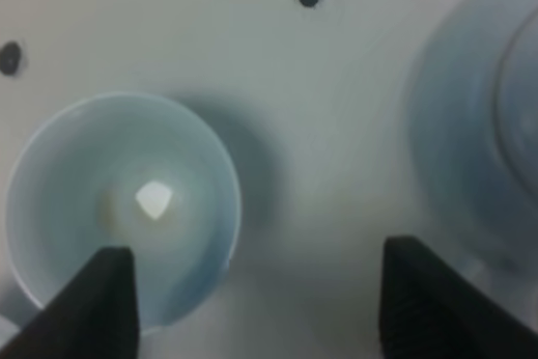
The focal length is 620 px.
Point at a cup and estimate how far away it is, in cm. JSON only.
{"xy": [121, 169], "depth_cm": 17.5}
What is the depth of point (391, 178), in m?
0.18
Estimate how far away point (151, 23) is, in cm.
19.5
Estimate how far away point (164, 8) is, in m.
0.20
